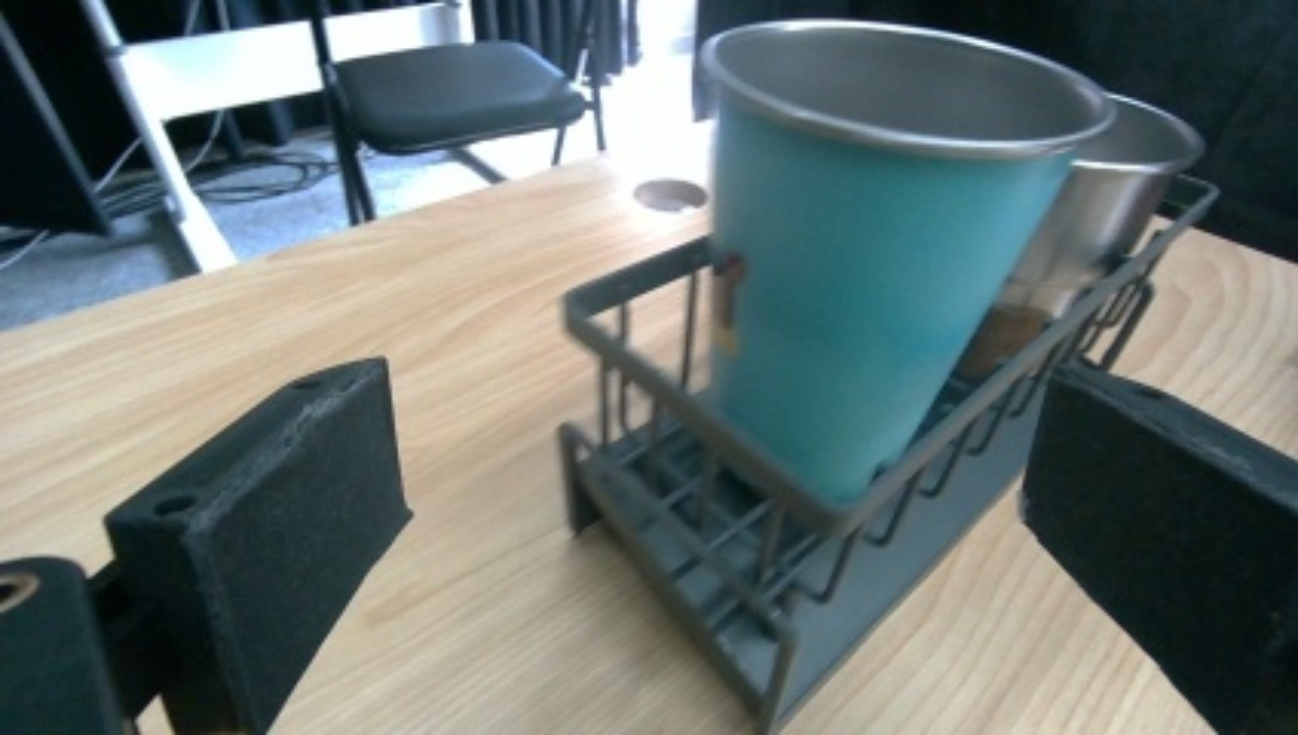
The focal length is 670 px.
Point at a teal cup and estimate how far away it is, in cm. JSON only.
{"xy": [858, 304], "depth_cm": 14.1}
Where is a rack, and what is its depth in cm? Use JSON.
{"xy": [742, 583], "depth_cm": 15.6}
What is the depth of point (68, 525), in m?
0.234
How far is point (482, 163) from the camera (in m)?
1.851
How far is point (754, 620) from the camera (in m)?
0.192
